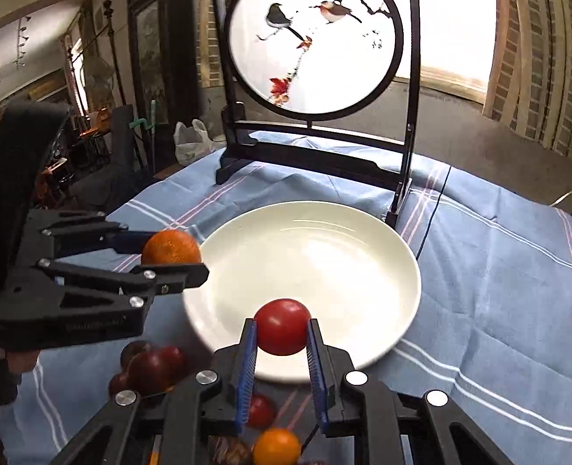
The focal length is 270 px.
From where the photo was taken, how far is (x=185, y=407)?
57 millimetres

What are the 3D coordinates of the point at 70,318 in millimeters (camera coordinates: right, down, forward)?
(-87, 32, 78)

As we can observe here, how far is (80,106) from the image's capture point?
9.139 ft

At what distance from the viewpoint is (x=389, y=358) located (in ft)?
0.727

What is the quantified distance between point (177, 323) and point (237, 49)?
0.446 metres

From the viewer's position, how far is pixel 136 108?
1639mm

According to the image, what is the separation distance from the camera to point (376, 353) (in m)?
0.191

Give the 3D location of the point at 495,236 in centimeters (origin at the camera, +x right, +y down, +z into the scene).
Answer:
(34.7, -0.4, 34.5)

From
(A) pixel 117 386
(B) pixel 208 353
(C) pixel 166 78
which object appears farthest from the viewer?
(C) pixel 166 78

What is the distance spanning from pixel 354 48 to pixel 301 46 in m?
0.085

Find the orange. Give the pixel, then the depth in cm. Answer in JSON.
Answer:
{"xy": [169, 246], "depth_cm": 16.6}

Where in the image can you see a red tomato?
[283,326]

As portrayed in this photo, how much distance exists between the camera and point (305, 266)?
32.1cm

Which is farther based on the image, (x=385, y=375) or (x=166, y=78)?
(x=166, y=78)

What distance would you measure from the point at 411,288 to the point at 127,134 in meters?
2.077

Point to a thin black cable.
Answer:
(432, 215)

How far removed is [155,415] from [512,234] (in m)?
0.522

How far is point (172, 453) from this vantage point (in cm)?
4.0

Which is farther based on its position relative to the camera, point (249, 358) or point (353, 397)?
point (249, 358)

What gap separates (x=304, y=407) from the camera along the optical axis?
190 mm
